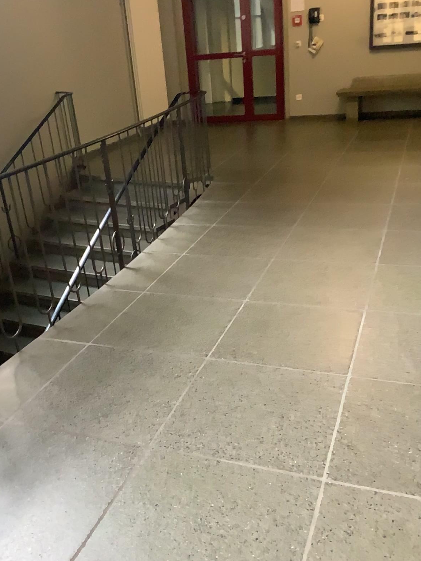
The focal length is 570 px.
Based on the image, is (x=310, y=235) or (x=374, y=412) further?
(x=310, y=235)

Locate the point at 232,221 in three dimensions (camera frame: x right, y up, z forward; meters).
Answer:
(0.18, 0.49, 4.80)

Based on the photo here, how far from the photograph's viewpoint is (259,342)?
2.95m

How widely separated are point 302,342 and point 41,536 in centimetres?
155

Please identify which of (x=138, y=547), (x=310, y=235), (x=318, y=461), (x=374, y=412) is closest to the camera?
(x=138, y=547)

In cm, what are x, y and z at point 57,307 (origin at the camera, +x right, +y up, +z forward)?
(-88, -16, 329)

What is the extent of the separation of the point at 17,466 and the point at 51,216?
171 centimetres

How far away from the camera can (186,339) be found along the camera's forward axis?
9.96ft

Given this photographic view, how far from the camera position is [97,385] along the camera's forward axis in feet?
8.85

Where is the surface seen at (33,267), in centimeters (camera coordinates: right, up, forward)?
(-96, 7, 308)

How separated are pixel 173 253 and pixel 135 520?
8.23 ft

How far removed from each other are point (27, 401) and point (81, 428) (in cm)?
36

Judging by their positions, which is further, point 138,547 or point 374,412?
point 374,412

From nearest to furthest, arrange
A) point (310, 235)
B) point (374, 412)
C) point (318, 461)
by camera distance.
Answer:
point (318, 461) → point (374, 412) → point (310, 235)

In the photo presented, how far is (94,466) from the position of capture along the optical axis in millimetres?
2178

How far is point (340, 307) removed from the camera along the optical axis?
323 centimetres

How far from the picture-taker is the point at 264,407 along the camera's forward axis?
2449 millimetres

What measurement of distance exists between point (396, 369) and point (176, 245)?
2.18 meters

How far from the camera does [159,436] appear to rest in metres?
2.32

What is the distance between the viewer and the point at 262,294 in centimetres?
347

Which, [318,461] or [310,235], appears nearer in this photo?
[318,461]

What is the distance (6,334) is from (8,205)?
672 mm

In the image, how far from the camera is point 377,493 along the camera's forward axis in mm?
1937
